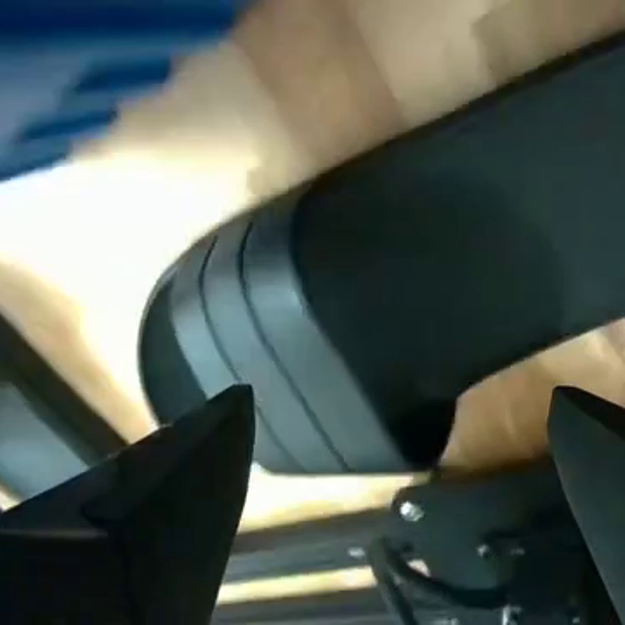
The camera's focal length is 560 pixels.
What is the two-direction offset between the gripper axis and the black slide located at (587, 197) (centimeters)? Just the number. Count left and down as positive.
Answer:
(-5.6, -3.3)
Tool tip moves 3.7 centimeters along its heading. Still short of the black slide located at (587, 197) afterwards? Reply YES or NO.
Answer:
YES
